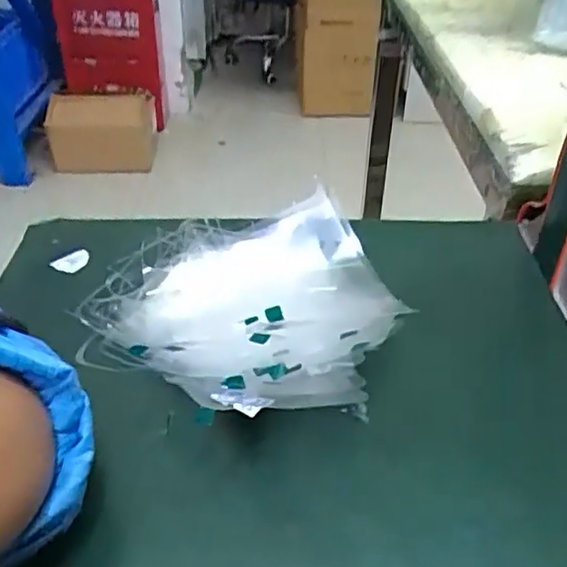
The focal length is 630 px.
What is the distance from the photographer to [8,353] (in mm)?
223

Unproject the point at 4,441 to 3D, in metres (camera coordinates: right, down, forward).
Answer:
(-0.093, 0.052, 0.210)

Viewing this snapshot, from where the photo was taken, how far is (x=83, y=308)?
366mm

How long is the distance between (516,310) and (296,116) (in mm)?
2200

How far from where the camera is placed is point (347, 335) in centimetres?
27.8

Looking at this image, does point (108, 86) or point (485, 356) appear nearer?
point (485, 356)

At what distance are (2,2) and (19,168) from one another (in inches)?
18.67

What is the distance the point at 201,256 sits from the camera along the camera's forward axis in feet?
1.260

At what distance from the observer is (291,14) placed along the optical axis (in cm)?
186.8

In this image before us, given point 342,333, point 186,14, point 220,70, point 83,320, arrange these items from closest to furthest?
point 342,333 < point 83,320 < point 186,14 < point 220,70

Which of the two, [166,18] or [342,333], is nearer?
[342,333]

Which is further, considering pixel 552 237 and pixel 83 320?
pixel 552 237

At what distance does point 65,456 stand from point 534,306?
0.293 metres

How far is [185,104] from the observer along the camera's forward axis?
2071 millimetres

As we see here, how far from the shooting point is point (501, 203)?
483mm

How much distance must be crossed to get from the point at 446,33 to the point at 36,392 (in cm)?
66.0

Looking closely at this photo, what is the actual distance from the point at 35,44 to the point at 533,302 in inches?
75.26

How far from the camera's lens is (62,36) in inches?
81.26

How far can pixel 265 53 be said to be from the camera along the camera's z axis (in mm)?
2404

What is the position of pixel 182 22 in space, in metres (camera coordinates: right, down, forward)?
(-0.336, -0.872, 2.103)

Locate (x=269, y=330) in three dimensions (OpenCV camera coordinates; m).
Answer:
(-0.006, 0.022, 0.291)

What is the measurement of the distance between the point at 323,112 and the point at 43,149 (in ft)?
3.284

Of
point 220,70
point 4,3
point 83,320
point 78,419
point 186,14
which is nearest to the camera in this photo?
point 78,419
